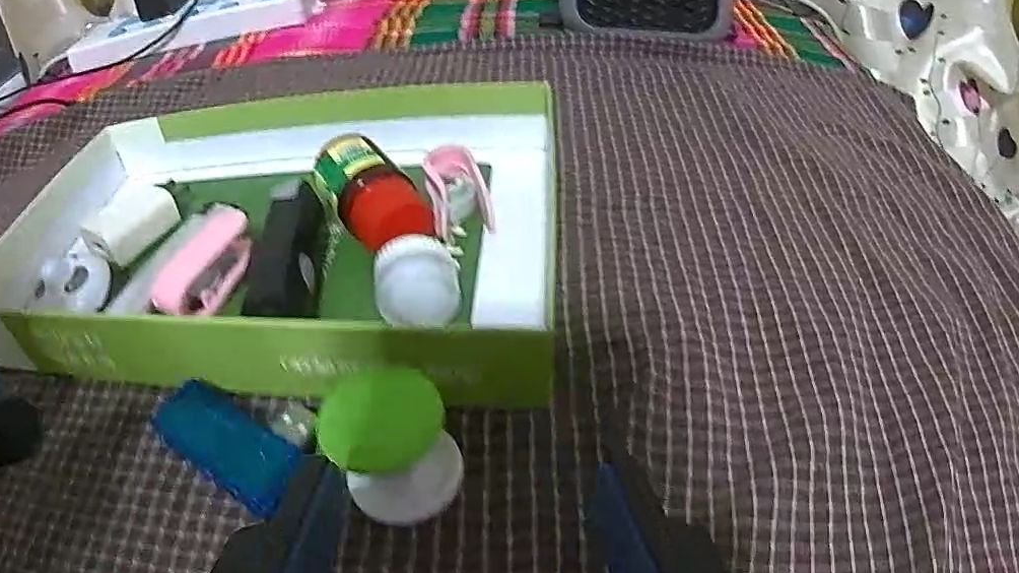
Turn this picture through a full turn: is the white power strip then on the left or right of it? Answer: left
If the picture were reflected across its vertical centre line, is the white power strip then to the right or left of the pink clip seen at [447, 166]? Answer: right
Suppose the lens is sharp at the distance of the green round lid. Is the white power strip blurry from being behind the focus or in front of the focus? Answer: behind the focus
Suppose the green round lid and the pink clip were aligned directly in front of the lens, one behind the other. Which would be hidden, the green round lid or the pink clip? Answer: the pink clip
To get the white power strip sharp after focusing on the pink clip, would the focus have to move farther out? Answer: yes
